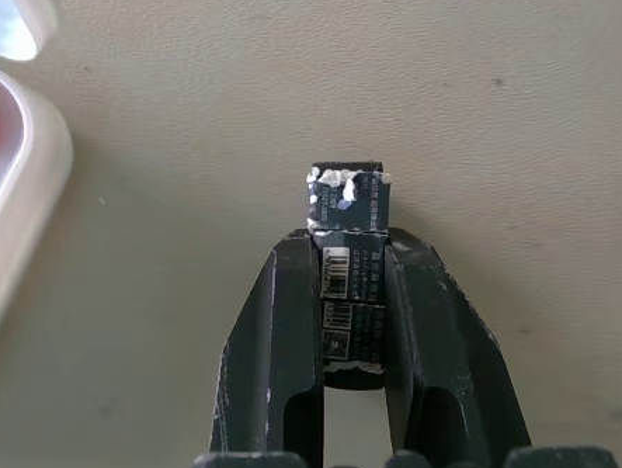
[request] The tiny black-and-silver cylinder at (347, 201) is how far from the camera? I need it in centimetres. No need to be exact.
[reply] 11 centimetres
[request] Quick one: depth of point (546, 418)? I need it in centimetres. No need to be exact.
[reply] 12 centimetres
[request] Compute the depth of point (107, 288) in camera coordinates. I need it in centimetres. No need to be exact.
[reply] 13 centimetres
[request] What is the depth value of point (541, 90)? I need it in centimetres. No need to be exact.
[reply] 13 centimetres
[request] How far off is point (59, 257) from whoever took this picture? I need it in centimetres. No need to be exact.
[reply] 13 centimetres
[request] camera to point (156, 248) distance pls
I need it in centimetres. No need to be exact.
[reply] 13 centimetres
[request] How far from the camera would you say point (84, 47) is? I need it in centimetres. No need to be exact.
[reply] 14 centimetres
